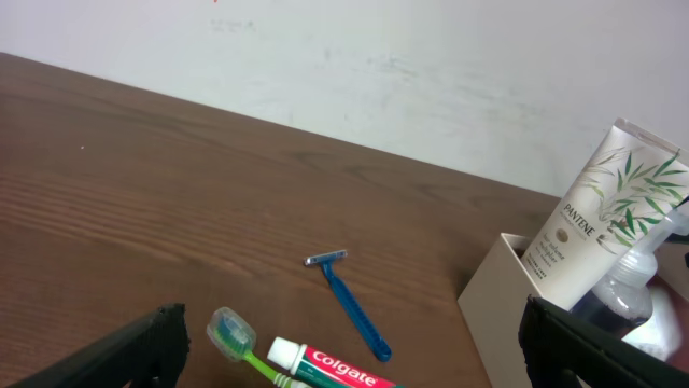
For the toothpaste tube at (312,365) to line up with the gripper, a person would need to move it in this view to the right.
For horizontal centring in the image, the toothbrush at (230,333) has to move to the right.
